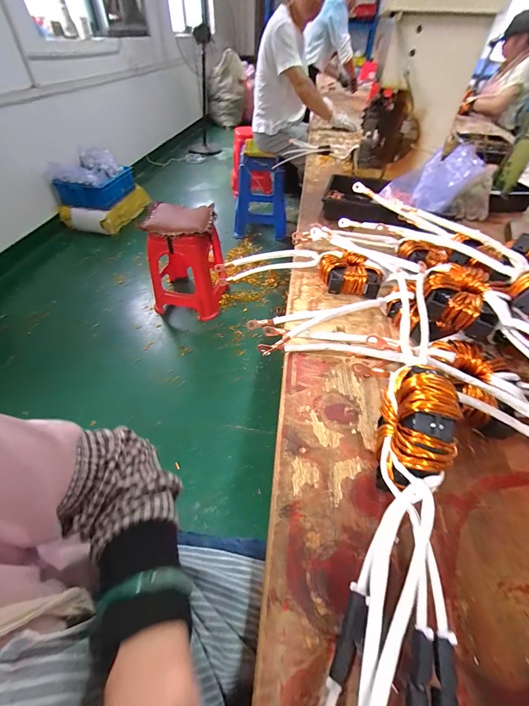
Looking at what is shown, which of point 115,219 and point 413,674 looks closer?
point 413,674

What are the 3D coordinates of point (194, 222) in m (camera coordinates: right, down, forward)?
(-0.329, -0.611, 1.368)

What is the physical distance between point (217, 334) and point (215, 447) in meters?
0.603

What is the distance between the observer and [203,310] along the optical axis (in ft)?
5.030

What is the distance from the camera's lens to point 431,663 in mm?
223

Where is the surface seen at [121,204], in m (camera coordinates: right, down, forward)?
(-1.012, -1.050, 2.063)

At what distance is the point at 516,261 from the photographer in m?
0.500

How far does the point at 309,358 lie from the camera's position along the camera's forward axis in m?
0.503

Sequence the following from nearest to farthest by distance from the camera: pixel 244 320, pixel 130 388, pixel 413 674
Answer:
pixel 413 674
pixel 130 388
pixel 244 320

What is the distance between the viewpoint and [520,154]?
91.0 cm

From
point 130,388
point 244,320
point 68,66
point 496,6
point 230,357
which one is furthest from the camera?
point 68,66

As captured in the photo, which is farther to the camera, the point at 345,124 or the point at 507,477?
the point at 345,124

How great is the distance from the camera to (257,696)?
247 mm

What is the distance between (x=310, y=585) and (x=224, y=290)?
149.7 cm

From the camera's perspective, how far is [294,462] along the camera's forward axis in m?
0.382

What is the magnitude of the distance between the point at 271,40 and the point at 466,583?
2.172 m

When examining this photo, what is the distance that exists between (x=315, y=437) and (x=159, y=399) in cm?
98.0

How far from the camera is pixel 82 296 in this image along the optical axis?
1733 millimetres

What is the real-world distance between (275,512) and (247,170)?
2.067 m

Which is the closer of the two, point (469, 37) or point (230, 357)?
point (469, 37)

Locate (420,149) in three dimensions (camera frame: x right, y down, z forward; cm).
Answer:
(48.2, -63.1, 90.1)

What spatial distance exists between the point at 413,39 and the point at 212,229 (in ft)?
2.946

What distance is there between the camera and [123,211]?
6.891 feet
